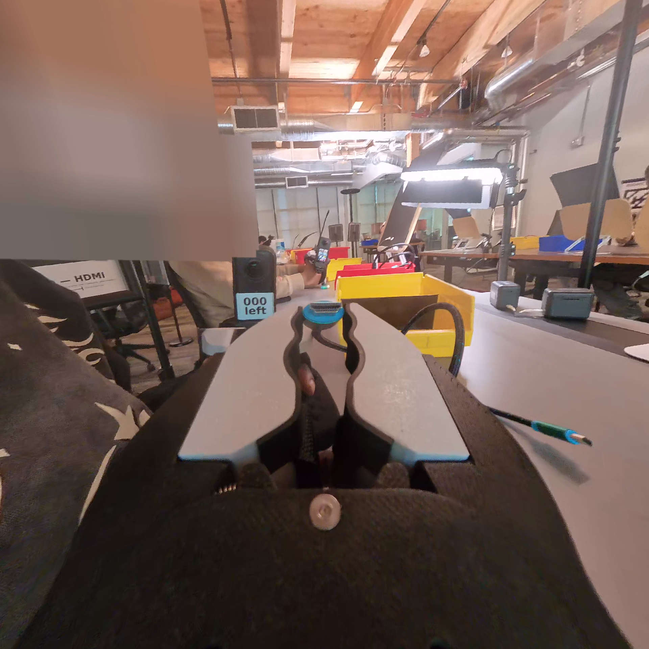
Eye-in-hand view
Measured point to point, the HDMI plug at <322, 309> and point <621, 233> are 2283 mm apart.
Relative to the camera, point <642, 37> is deeper than point <268, 326> by 3104 mm.
Point <268, 326> and point <452, 174> sit about 908 mm from each other.
The z-distance from the camera to the HDMI plug at <322, 309> is 131 mm.
